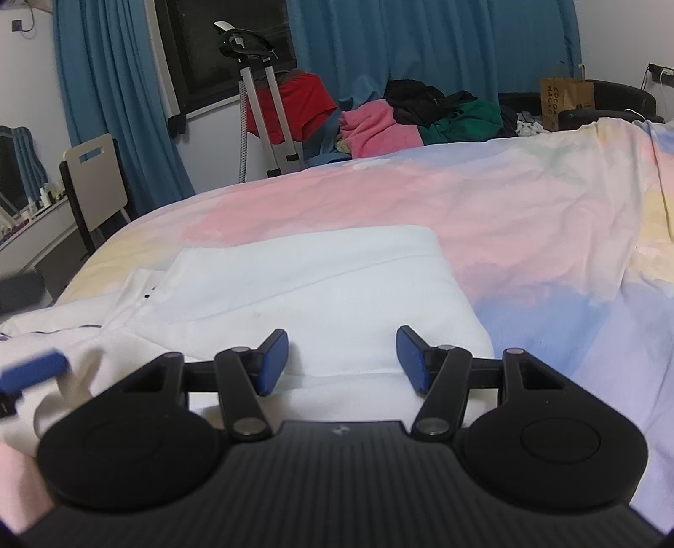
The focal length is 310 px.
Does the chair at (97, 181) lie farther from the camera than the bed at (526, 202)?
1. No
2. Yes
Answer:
2. Yes
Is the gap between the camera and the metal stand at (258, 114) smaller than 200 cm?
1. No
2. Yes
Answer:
2. Yes
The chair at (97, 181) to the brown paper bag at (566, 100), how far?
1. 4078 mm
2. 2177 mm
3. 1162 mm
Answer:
2. 2177 mm
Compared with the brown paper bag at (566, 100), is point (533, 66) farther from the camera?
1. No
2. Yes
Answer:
2. Yes
